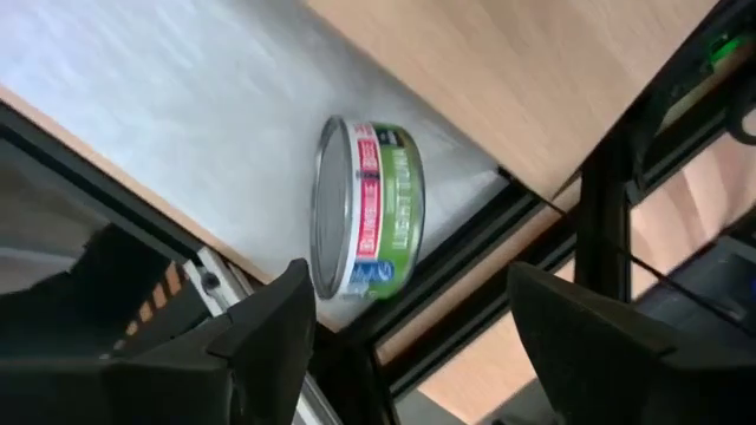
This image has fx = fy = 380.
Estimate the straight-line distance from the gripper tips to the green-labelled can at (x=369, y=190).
About 5.8 cm.
